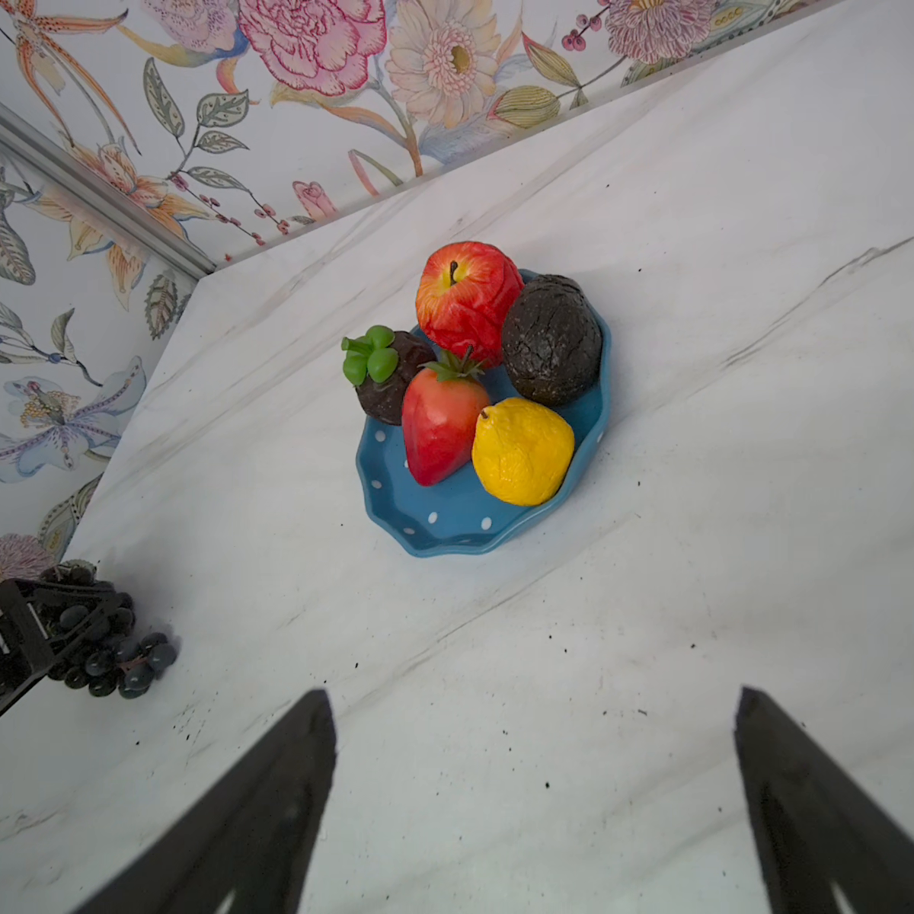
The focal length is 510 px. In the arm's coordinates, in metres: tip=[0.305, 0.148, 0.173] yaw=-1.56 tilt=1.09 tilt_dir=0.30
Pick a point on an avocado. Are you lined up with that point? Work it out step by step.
Avocado: pixel (552, 331)
Spot straight below the gripper: (718, 756)
Offset right in the picture ≈ -0.040 m
Offset up in the picture ≈ 0.183 m
Picture right, in the arm's axes = (cos(yaw), sin(yaw)) = (cos(-1.56), sin(-1.56)) = (0.011, -1.000)
Picture up, in the arm's axes = (-sin(yaw), cos(yaw)) = (1.000, 0.011)
Move = offset right * picture right + offset up * picture up = -0.040 * (0.011, -1.000) + 0.183 * (1.000, 0.011) = (0.183, 0.042) m
Target = tip + move = (0.305, 0.148) + (0.183, 0.042) = (0.488, 0.190) m
Distance to move = sqrt(0.183^2 + 0.042^2) = 0.188 m
Lined up (within 0.02 m)? 0.188 >= 0.02, so no
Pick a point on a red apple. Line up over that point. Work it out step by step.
Red apple: pixel (471, 283)
Spot straight below the gripper: (718, 756)
Offset right in the picture ≈ -0.089 m
Offset up in the picture ≈ 0.230 m
Picture right, in the arm's axes = (cos(yaw), sin(yaw)) = (cos(-1.56), sin(-1.56)) = (0.011, -1.000)
Picture up, in the arm's axes = (-sin(yaw), cos(yaw)) = (1.000, 0.011)
Move = offset right * picture right + offset up * picture up = -0.089 * (0.011, -1.000) + 0.230 * (1.000, 0.011) = (0.229, 0.092) m
Target = tip + move = (0.305, 0.148) + (0.229, 0.092) = (0.534, 0.240) m
Distance to move = sqrt(0.229^2 + 0.092^2) = 0.247 m
Lined up before moving (within 0.02 m)? 0.247 >= 0.02, so no
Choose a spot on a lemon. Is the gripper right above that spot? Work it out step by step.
Lemon: pixel (522, 433)
Spot straight below the gripper: (718, 756)
Offset right in the picture ≈ -0.065 m
Offset up in the picture ≈ 0.137 m
Picture right, in the arm's axes = (cos(yaw), sin(yaw)) = (cos(-1.56), sin(-1.56)) = (0.011, -1.000)
Picture up, in the arm's axes = (-sin(yaw), cos(yaw)) = (1.000, 0.011)
Move = offset right * picture right + offset up * picture up = -0.065 * (0.011, -1.000) + 0.137 * (1.000, 0.011) = (0.136, 0.067) m
Target = tip + move = (0.305, 0.148) + (0.136, 0.067) = (0.441, 0.215) m
Distance to move = sqrt(0.136^2 + 0.067^2) = 0.152 m
Lined up (within 0.02 m)? 0.152 >= 0.02, so no
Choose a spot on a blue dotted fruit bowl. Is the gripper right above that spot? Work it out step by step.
Blue dotted fruit bowl: pixel (445, 519)
Spot straight below the gripper: (718, 756)
Offset right in the picture ≈ -0.147 m
Offset up in the picture ≈ 0.125 m
Picture right, in the arm's axes = (cos(yaw), sin(yaw)) = (cos(-1.56), sin(-1.56)) = (0.011, -1.000)
Picture up, in the arm's axes = (-sin(yaw), cos(yaw)) = (1.000, 0.011)
Move = offset right * picture right + offset up * picture up = -0.147 * (0.011, -1.000) + 0.125 * (1.000, 0.011) = (0.123, 0.148) m
Target = tip + move = (0.305, 0.148) + (0.123, 0.148) = (0.428, 0.296) m
Distance to move = sqrt(0.123^2 + 0.148^2) = 0.192 m
Lined up (within 0.02 m)? 0.192 >= 0.02, so no
